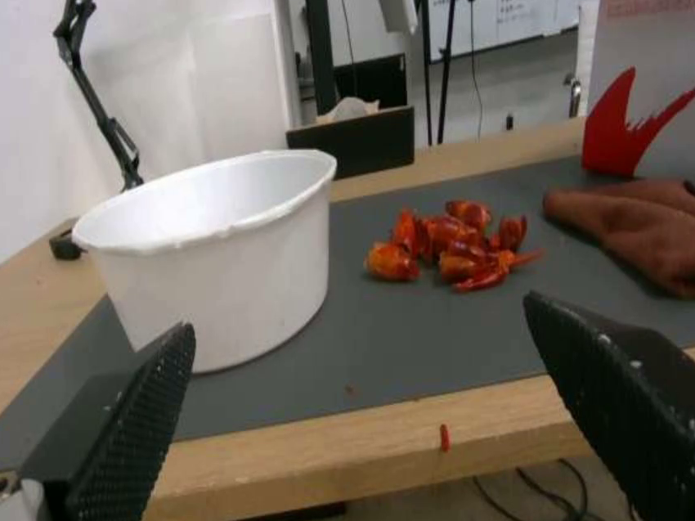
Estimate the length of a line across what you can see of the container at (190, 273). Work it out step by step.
Actual size ≈ 17.2 cm
Edge pixels: (114, 306), (328, 217)
Apparent size = √((328 - 114)² + (306 - 217)²) = 232 px
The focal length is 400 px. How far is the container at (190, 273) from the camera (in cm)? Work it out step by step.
Depth = focal length × actual size / apparent size = 400 × 17.2 / 232 = 29.7 cm
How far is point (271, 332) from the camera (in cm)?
31.9
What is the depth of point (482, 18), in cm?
212.6
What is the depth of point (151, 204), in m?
0.419
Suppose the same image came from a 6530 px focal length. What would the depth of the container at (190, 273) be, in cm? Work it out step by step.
Depth = focal length × actual size / apparent size = 6530 × 17.2 / 232 = 484.1 cm
